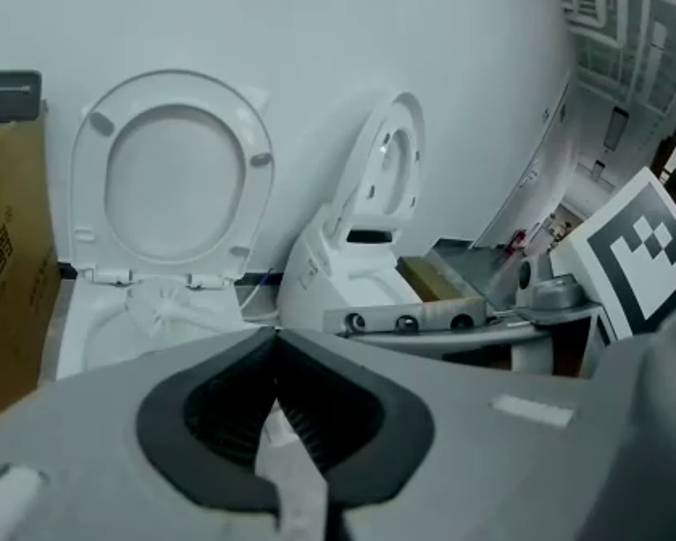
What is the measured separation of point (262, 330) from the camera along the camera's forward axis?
105 mm

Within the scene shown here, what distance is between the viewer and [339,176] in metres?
0.907

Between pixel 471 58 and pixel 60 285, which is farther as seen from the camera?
pixel 471 58

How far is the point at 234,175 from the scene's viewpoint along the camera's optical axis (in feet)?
1.229

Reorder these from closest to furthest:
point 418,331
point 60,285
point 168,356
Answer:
point 168,356 → point 418,331 → point 60,285

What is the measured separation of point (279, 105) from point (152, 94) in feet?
1.466

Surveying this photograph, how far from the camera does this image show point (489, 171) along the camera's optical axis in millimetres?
1699

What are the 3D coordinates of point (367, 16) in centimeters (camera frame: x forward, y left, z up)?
(50.4, -14.5, 73.3)

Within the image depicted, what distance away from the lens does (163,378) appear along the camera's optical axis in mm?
63

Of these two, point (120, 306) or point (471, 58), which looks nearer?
point (120, 306)

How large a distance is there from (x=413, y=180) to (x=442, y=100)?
17.02 inches

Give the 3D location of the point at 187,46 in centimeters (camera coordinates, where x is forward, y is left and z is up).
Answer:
(33.3, 31.9, 51.1)

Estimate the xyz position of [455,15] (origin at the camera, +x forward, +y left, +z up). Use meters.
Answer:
(0.644, -0.559, 0.945)

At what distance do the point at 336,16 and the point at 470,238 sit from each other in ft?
7.858

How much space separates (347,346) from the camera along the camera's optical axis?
0.102 metres

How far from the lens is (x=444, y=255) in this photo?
2008 mm

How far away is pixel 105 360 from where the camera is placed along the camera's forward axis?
1.161ft

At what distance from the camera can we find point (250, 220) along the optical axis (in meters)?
0.443

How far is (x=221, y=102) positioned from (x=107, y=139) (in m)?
0.185

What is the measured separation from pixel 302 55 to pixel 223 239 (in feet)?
1.821

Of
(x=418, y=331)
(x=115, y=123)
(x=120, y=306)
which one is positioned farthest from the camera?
(x=120, y=306)

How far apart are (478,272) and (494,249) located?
4.451 feet

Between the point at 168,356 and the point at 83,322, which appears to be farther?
the point at 83,322
